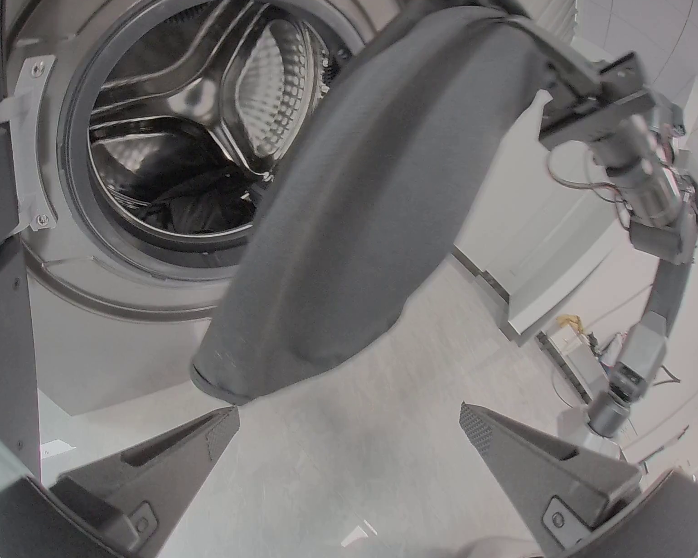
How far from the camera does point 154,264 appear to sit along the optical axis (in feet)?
0.67

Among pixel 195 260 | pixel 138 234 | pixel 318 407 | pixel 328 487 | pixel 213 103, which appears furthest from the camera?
pixel 318 407

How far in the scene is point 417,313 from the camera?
1125mm

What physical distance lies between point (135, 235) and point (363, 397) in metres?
0.63

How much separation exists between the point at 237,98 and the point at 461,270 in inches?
88.63

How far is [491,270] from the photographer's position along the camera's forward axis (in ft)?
7.35

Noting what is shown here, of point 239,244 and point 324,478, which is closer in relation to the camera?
point 239,244

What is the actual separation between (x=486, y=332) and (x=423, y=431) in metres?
1.07

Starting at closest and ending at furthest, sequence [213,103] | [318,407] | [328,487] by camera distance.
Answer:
[213,103] < [328,487] < [318,407]

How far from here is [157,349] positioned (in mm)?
277

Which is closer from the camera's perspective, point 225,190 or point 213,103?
point 213,103

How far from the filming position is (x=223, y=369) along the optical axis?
0.12m

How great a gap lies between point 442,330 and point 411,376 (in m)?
0.44

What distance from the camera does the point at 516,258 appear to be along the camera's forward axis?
6.755 feet

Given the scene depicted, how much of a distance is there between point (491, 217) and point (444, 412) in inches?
81.33

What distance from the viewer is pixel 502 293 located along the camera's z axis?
2261 millimetres

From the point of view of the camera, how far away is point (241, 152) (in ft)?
1.47

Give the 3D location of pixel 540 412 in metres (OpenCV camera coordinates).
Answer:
(1.231, 0.832, 1.096)

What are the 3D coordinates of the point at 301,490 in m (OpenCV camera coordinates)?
(-0.096, 0.430, 0.365)

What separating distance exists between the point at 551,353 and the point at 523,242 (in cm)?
115.0

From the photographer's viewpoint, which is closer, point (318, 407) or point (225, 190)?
point (225, 190)

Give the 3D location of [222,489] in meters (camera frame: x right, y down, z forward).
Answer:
(-0.231, 0.383, 0.298)

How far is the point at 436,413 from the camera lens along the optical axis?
0.70 m
